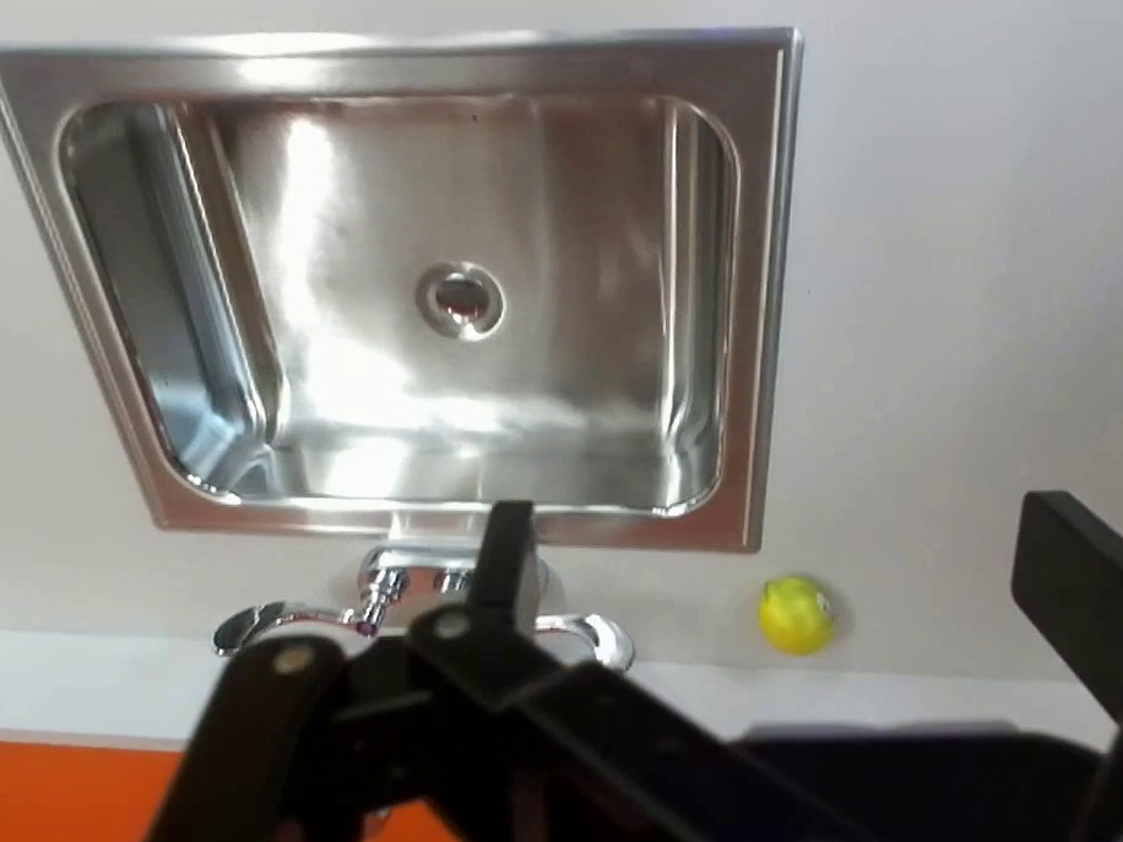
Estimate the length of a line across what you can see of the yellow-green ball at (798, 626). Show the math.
Real size ≈ 6.0 cm
Opposite edges: (798, 574), (798, 656)
Apparent size = 656 − 574 = 82 px
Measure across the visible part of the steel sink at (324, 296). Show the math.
Real size ≈ 48.2 cm
Opposite edges: (66, 300), (782, 290)
Apparent size = √((782 − 66)² + (300 − 290)²) = 716 px
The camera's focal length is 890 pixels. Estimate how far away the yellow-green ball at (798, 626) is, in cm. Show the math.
Depth = focal length × real size ÷ apparent size = 890 × 6.0 ÷ 82 = 65.1 cm
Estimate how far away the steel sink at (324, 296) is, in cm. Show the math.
Depth = focal length × real size ÷ apparent size = 890 × 48.2 ÷ 716 = 59.9 cm
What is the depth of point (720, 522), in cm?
66.9
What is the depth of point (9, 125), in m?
0.547
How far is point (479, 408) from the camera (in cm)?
73.3
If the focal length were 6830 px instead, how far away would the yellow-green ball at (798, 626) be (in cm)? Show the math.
Depth = focal length × real size ÷ apparent size = 6830 × 6.0 ÷ 82 = 499.8 cm
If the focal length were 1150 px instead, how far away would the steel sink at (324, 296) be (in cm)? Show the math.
Depth = focal length × real size ÷ apparent size = 1150 × 48.2 ÷ 716 = 77.4 cm
